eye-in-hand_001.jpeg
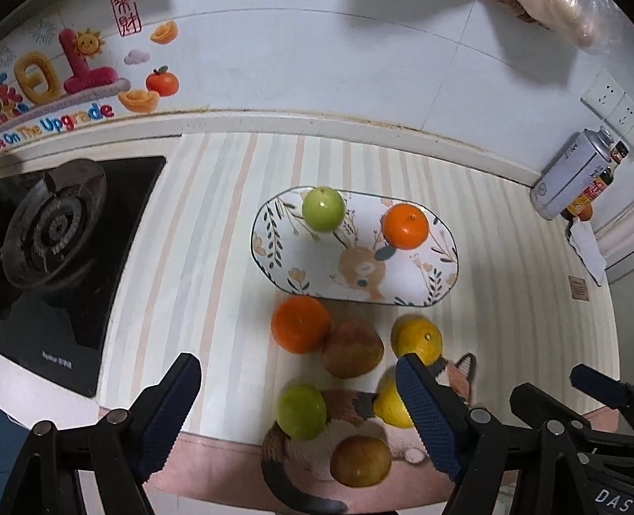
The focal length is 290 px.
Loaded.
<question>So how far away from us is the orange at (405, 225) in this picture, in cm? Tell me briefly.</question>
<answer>It's about 35 centimeters away.</answer>
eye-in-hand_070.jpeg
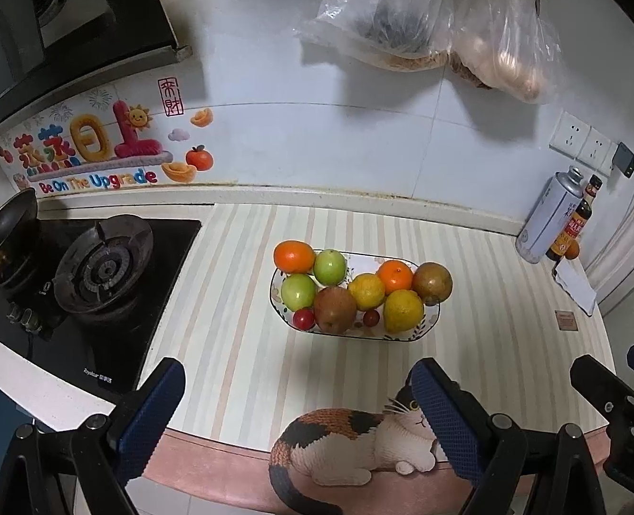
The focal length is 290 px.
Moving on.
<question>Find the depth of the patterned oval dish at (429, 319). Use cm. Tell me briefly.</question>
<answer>The depth is 43 centimeters.</answer>
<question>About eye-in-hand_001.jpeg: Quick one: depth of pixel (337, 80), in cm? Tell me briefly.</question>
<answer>Looks like 39 centimeters.</answer>
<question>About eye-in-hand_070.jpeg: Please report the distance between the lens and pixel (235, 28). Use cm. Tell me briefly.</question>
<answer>About 34 centimeters from the camera.</answer>
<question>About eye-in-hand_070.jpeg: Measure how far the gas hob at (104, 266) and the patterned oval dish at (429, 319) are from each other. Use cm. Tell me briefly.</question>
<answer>Approximately 62 centimeters.</answer>
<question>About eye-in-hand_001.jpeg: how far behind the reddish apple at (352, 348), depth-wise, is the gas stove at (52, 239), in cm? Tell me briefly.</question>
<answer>Around 6 centimeters deeper.</answer>
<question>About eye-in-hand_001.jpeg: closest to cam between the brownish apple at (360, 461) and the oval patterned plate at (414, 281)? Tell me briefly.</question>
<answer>The brownish apple is closest.</answer>
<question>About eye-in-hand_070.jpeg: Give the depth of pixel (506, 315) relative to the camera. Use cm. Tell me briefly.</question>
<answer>Its depth is about 46 centimeters.</answer>
